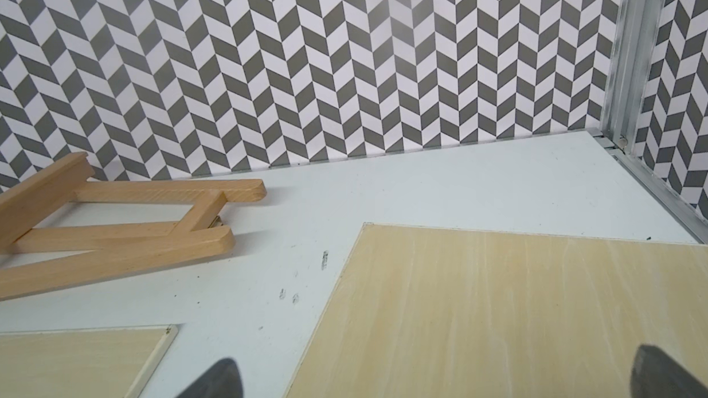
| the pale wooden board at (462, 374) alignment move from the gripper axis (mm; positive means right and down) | (+38, +129) |
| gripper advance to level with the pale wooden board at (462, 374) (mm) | 89 |
